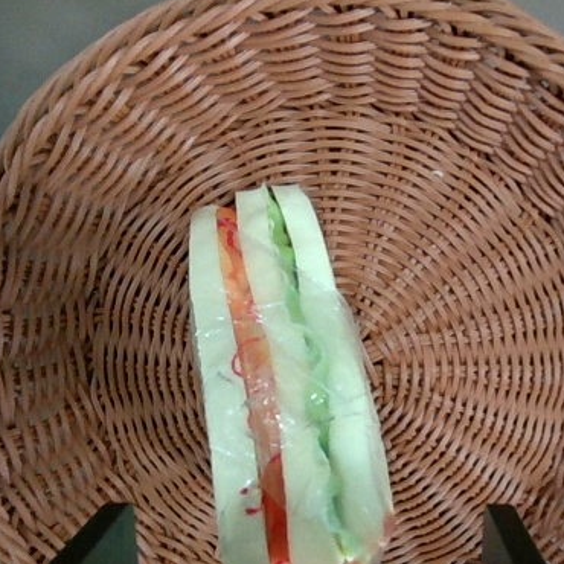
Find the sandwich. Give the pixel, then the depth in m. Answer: (287,410), 0.173 meters
